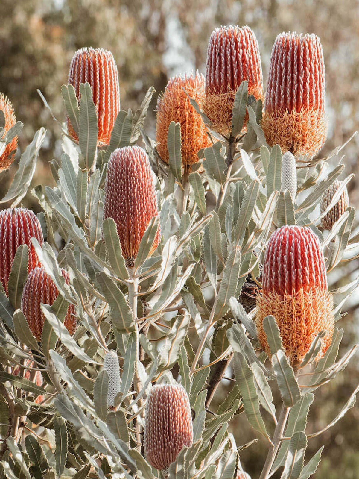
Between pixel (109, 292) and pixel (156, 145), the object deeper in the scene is pixel (156, 145).
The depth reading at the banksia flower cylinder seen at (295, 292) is 36.2 inches.
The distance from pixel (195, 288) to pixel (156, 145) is 8.7 inches.
